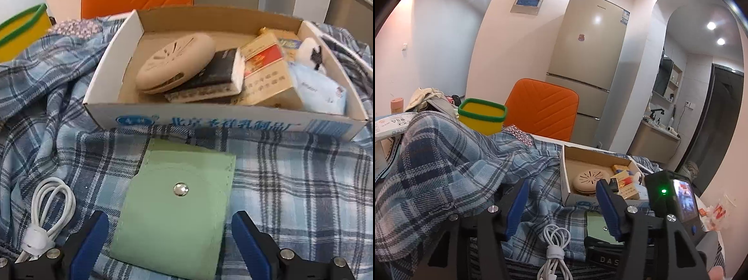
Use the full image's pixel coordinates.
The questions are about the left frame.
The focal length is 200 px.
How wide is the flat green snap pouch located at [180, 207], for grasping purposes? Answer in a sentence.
To fit around the flat green snap pouch located at [180, 207], the fingers should spread 7.4 cm.
